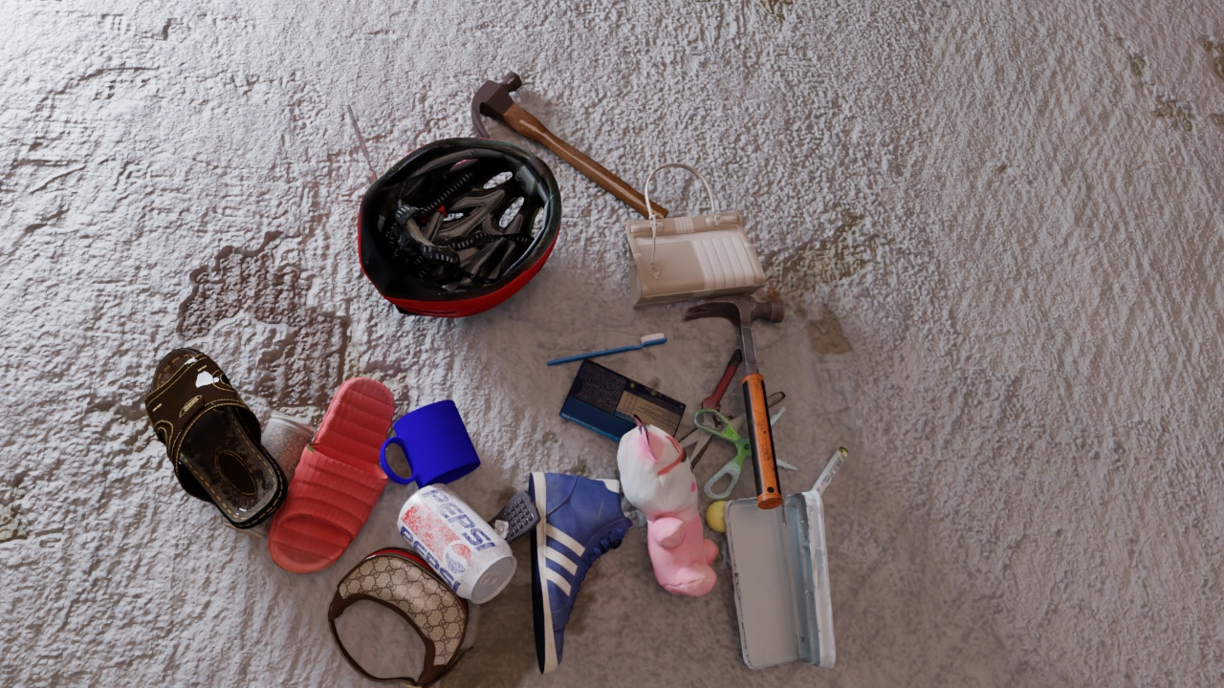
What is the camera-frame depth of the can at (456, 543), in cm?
100.6
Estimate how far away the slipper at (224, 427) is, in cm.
99.2
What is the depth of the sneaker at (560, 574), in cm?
104.2
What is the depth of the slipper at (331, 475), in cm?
102.6
